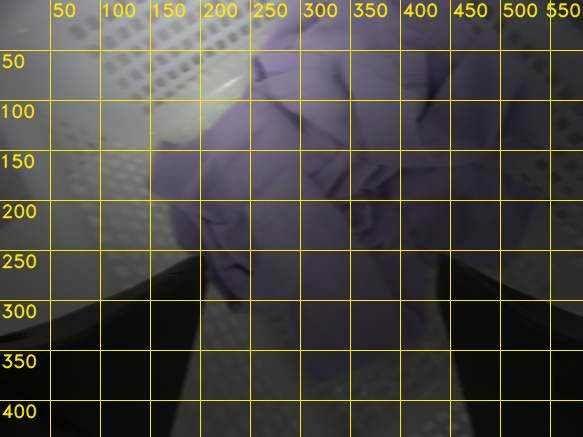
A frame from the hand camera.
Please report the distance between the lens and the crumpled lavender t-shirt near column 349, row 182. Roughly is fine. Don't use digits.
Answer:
two hundred thirty-six millimetres
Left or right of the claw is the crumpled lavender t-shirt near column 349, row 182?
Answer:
right
